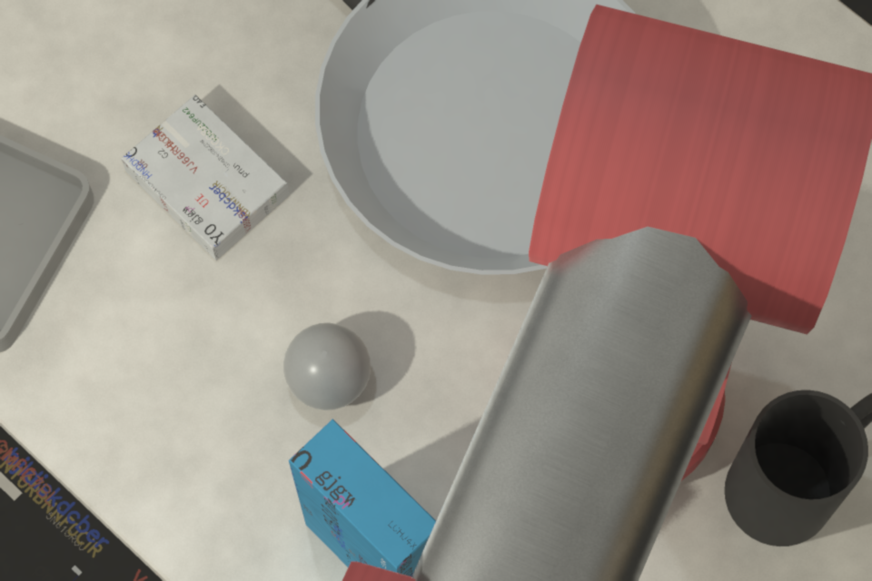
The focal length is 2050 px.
Prompt: Is it more than 2.5 meters from the camera to the box at (x=358, y=504)?
Response: no

Prompt: Compute the depth of point (x=349, y=15) in camera coordinates. I need it in m. Number only.
Response: 1.40

Prompt: For the log: distance between the box at (x=358, y=504) and the pan at (x=449, y=121) (m)? Number only.
Response: 0.35

Prompt: does the ball at (x=327, y=366) exceed 0.54 meters in distance from the camera
Response: yes

Prompt: Distance between point (x=287, y=53) and the ball at (x=327, y=366) please
I need it in m. Number only.
Response: 0.26

